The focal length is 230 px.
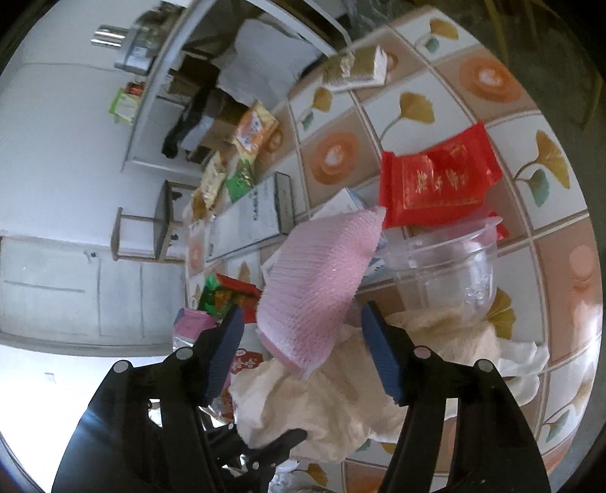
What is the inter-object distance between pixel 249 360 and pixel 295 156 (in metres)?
0.254

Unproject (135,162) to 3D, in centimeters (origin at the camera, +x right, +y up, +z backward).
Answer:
(-96.5, 51.2, -103.8)

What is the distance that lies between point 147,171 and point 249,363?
1.945 meters

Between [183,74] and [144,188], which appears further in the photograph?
[144,188]

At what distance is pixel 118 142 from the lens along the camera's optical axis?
135.4cm

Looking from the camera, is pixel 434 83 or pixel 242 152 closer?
pixel 434 83

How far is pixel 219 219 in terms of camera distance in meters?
0.364

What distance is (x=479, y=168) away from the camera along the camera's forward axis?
0.117 metres

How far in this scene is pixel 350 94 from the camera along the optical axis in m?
0.232

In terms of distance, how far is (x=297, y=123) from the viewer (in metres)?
0.295

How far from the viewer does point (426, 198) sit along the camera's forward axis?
15.6 centimetres

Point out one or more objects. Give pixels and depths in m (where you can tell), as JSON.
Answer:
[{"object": "tiled bench", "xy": [447, 125], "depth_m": 0.153}, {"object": "pink foam net", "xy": [318, 288]}, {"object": "clear plastic cup", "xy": [451, 262]}, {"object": "red packet", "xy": [436, 182], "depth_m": 0.150}]

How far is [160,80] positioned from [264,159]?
2.235 ft

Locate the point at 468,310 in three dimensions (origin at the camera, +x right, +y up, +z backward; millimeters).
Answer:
(118, -42, -129)

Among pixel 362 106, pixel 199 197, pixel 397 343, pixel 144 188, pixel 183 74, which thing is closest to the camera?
pixel 397 343

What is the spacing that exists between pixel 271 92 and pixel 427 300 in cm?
134.9

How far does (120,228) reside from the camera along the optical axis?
49.09 inches

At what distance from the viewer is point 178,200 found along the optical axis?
4.366ft
